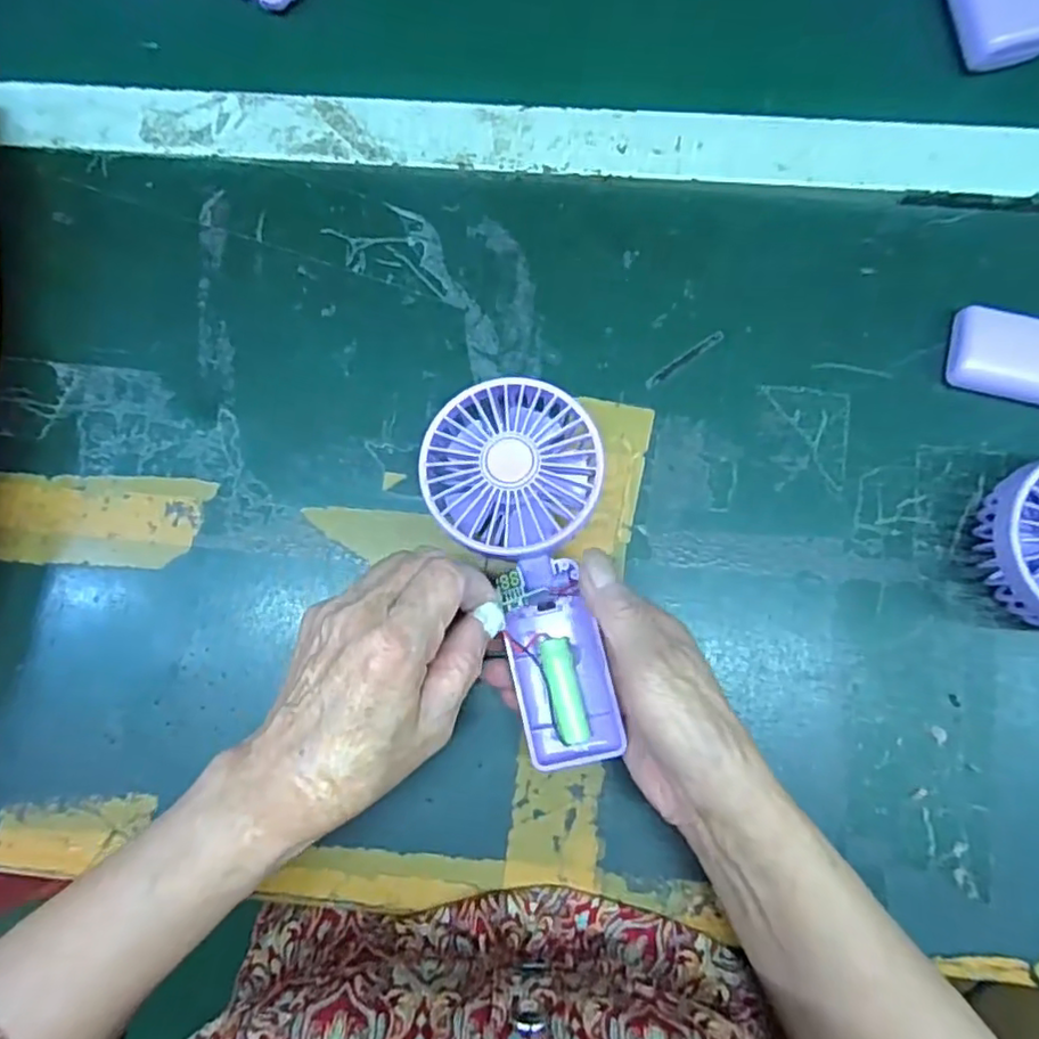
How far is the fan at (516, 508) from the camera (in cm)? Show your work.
Edge pixels: (506, 376), (538, 770)
Actual size ≈ 18.6 cm
Size in the image = sqrt((538 - 506)^2 + (770 - 376)^2) = 395 px
Focal length ≈ 690 px
Distance from the camera = focal length * actual size / size in the image = 690 * 18.6 / 395 = 32.5 cm
